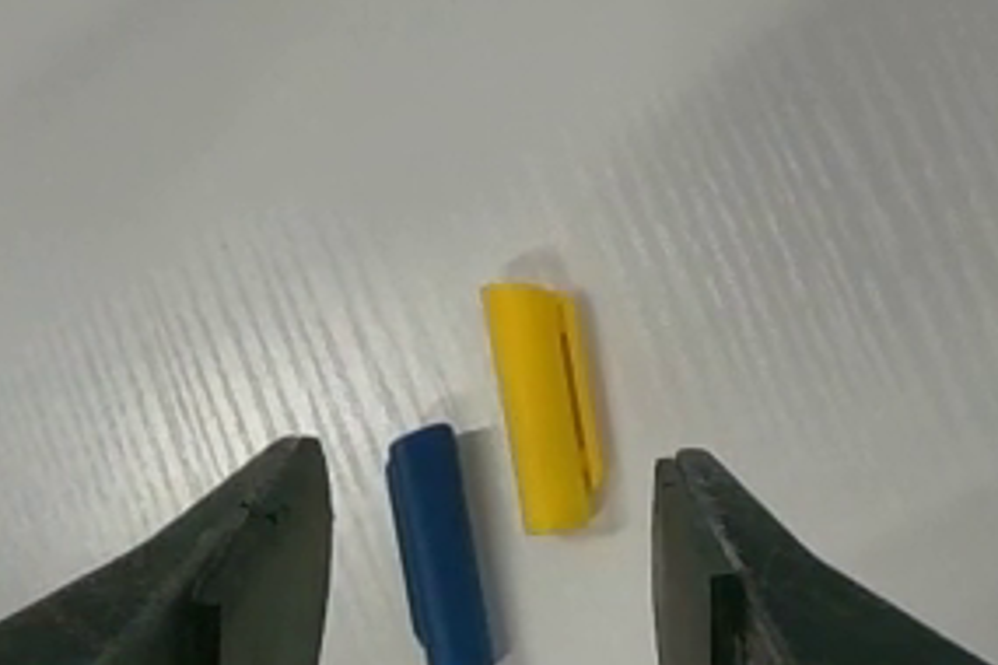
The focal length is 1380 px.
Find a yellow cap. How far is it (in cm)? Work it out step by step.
Position in the image: (537, 337)
Edges: (528, 285), (571, 530)
Apparent size = √((571 − 528)² + (530 − 285)²) = 249 px
True size ≈ 4.0 cm
Distance = focal length × true size ÷ apparent size = 1380 × 4.0 ÷ 249 = 22.2 cm
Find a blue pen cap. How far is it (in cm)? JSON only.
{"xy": [421, 460], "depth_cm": 23.0}
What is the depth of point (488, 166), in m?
0.241
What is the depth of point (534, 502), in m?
0.223
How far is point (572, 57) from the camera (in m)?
0.237
